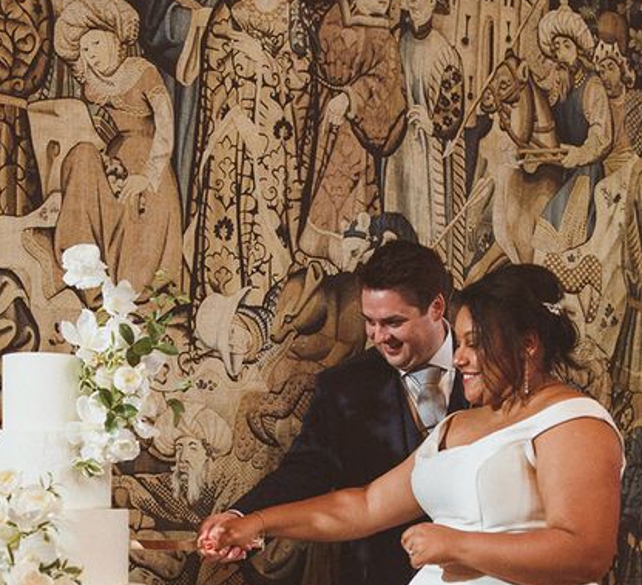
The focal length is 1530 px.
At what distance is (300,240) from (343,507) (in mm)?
1042

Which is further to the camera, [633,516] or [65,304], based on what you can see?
[633,516]

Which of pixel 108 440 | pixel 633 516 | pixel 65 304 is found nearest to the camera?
pixel 108 440

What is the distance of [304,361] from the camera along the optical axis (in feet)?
17.7

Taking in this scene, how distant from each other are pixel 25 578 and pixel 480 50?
9.88 feet

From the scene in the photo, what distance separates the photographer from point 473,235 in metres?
5.83

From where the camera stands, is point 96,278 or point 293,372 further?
point 293,372

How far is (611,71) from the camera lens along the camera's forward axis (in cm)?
620

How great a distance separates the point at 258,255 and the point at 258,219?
13 centimetres

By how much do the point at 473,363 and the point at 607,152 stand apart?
6.84 feet

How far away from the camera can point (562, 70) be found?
6.08 meters

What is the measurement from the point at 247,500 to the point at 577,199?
76.2 inches

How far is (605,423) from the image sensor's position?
4.25m

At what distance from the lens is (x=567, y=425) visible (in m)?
4.22

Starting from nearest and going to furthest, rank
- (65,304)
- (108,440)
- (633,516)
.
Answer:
(108,440) < (65,304) < (633,516)

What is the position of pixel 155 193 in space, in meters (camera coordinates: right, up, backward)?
(-0.56, 0.33, -5.19)

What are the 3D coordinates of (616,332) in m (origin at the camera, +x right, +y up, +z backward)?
(1.18, -0.16, -6.16)

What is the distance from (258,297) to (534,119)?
4.69ft

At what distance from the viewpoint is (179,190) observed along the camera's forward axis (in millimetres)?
5230

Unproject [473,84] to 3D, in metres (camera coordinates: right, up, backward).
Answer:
(0.59, 0.80, -5.87)

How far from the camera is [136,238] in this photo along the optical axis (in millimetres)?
5151

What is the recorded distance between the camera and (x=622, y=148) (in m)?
6.20

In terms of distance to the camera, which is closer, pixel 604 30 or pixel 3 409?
pixel 3 409
